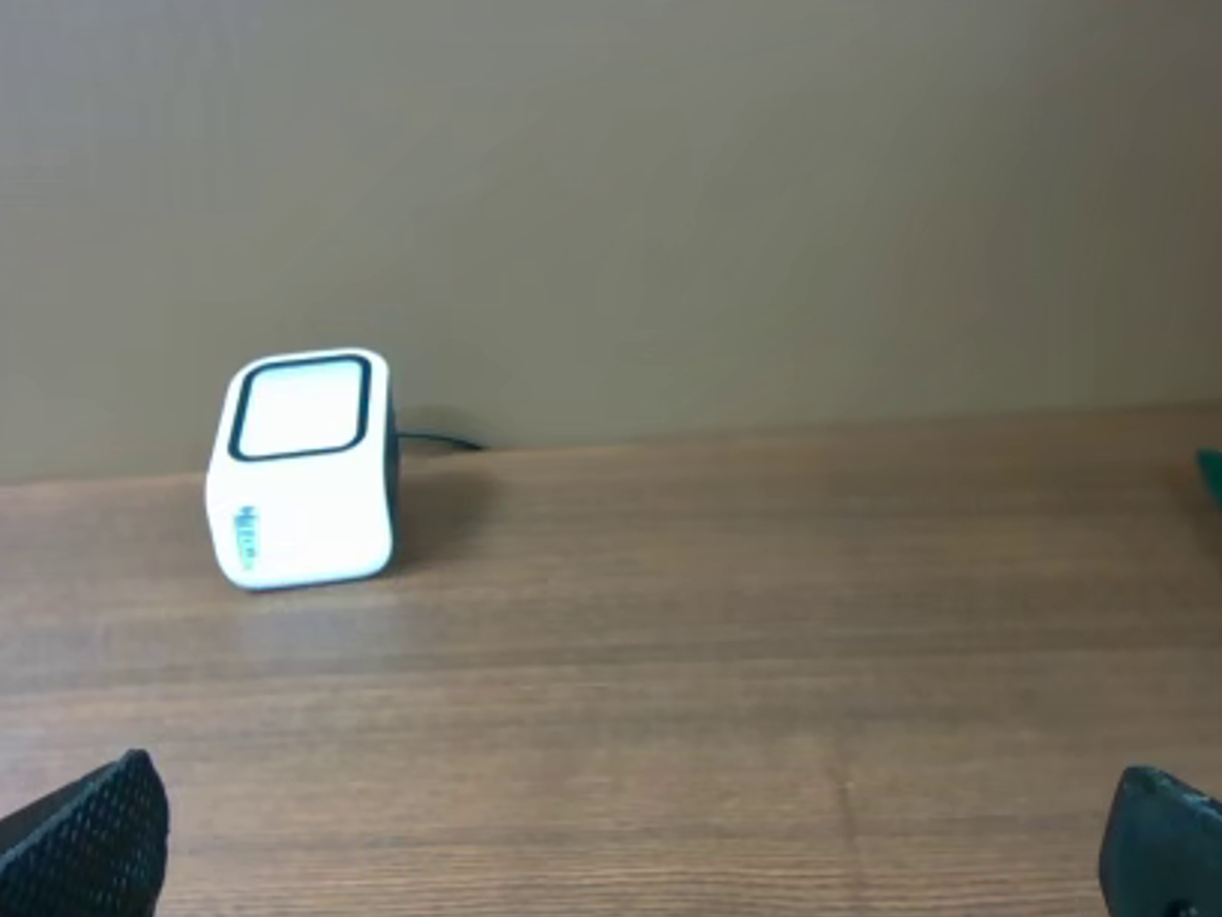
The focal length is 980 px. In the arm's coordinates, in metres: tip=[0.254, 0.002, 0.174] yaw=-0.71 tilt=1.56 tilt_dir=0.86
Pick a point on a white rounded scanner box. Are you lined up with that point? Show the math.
White rounded scanner box: pixel (301, 477)
Going straight down, the gripper lands: below the picture
Offset right in the picture ≈ -0.179 m
Offset up in the picture ≈ 0.366 m
Picture right, in the arm's axes = (cos(yaw), sin(yaw)) = (cos(-0.71), sin(-0.71)) = (0.758, -0.652)
Picture up, in the arm's axes = (-sin(yaw), cos(yaw)) = (0.652, 0.758)
Move = offset right × picture right + offset up × picture up = -0.179 × (0.758, -0.652) + 0.366 × (0.652, 0.758) = (0.103, 0.394) m
Goal = tip + move = (0.254, 0.002) + (0.103, 0.394) = (0.357, 0.396) m
Distance to move = √(0.103² + 0.394²) = 0.407 m
Lined up (within 0.02 m)? 0.407 ≥ 0.02, so no
